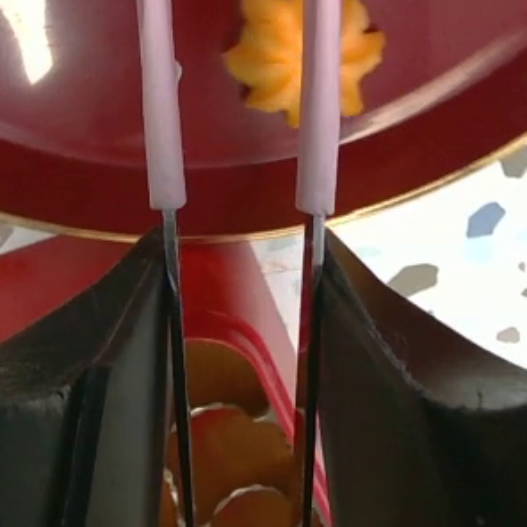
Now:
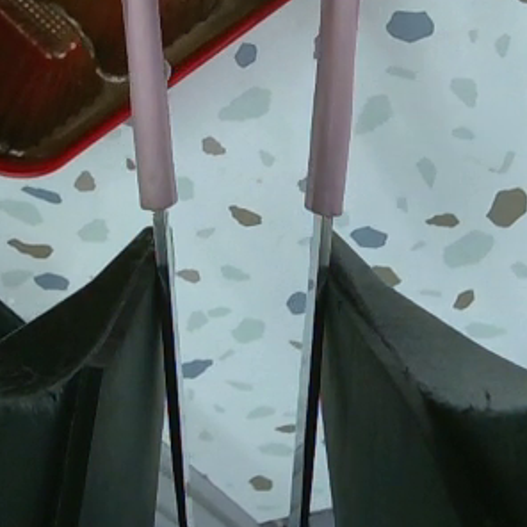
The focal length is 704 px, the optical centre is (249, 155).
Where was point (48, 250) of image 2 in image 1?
out of view
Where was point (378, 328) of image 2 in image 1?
on the gripper
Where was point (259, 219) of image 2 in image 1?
out of view
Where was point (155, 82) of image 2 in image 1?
moved
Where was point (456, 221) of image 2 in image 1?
out of view
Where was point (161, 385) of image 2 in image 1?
on the gripper
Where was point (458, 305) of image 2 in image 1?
out of view
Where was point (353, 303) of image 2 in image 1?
on the gripper
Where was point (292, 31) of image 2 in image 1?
out of view
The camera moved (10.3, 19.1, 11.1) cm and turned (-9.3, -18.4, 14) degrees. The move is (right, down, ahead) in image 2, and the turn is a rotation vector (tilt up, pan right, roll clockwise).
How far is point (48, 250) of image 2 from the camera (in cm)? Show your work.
Same point in image 1: out of view, so can't triangulate
Estimated depth ~ 30.9 cm
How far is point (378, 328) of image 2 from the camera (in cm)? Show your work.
Same point in image 1: it moves with the camera, so can't triangulate
Estimated depth ~ 9.1 cm
